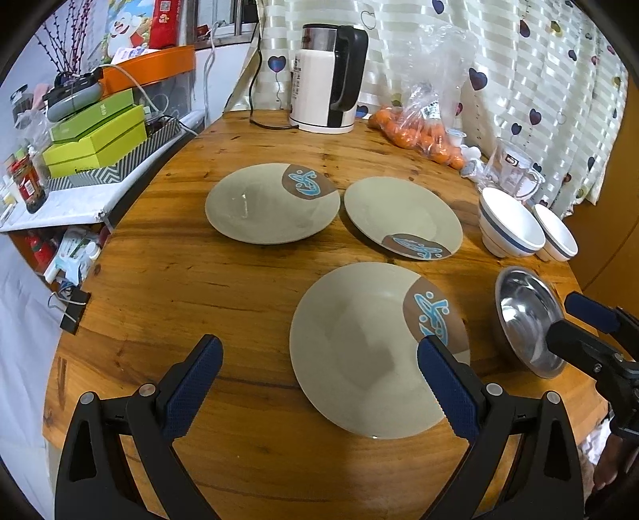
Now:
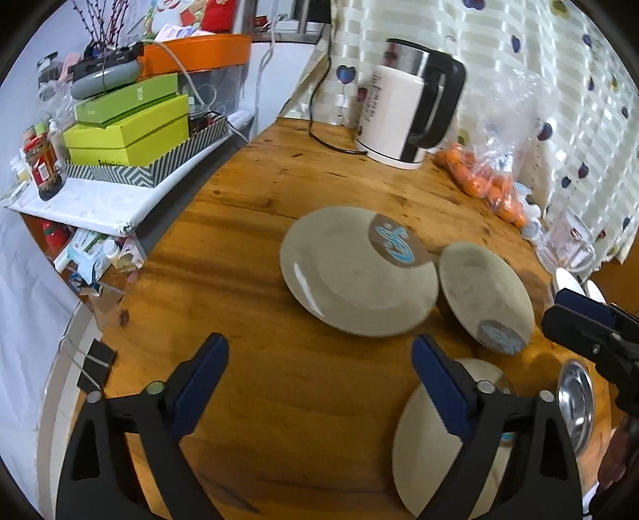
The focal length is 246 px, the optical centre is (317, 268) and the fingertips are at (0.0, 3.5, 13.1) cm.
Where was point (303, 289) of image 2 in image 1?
[224, 224]
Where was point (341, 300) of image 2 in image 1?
[255, 226]
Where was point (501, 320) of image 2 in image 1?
[421, 235]
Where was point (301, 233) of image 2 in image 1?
[224, 187]
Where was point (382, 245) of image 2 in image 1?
[293, 185]
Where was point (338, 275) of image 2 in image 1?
[254, 211]
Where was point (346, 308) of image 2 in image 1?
[260, 230]
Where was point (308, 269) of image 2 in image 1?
[230, 210]
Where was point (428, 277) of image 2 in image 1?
[331, 202]
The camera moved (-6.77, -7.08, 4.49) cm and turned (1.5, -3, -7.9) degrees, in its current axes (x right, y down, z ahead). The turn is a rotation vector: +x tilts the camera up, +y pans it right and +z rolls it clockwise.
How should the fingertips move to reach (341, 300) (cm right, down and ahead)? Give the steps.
Match in image 1: (255, 226)
Lens distortion: small
With the camera's turn undone = (255, 226) rotated by (-1.5, 3, 7.9) degrees = (275, 226)
Disparity in y = 226 − 300 = -74 px
Pixels from centre = 226 − 268 = -42 px
Depth = (focal length × move down − pixels from centre × move ahead) / disparity = (246 × (-7.08) − (-42) × 4.49) / (-74) = (-1741.68 − (-188.58)) / (-74) = -1553.1 / (-74) = 21.0 cm
Right of the camera = (x − centre x) × depth / focal length = (341 − 317) × 21.0 / 246 = 2.0 cm
Down from the camera = (y − centre y) × depth / focal length = (300 − 268) × 21.0 / 246 = 2.7 cm
From the fingertips = (right, down, depth) − fingertips = (2.0, 2.7, 21.0) − (0.0, 3.5, 13.1) = (2.0, -0.8, 7.9) cm
Between the fingers? no
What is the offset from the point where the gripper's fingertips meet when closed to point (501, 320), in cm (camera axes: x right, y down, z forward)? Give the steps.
Match in image 1: (421, 235)
Lens distortion: too large to triangulate
Estimated depth ≈ 21.2 cm
Right of the camera ≈ 20.4 cm
Down from the camera ≈ 5.8 cm
From the fingertips = (right, down, depth) − fingertips = (20.4, 5.8, 21.2) − (0.0, 3.5, 13.1) = (20.4, 2.3, 8.1) cm
Between the fingers? no
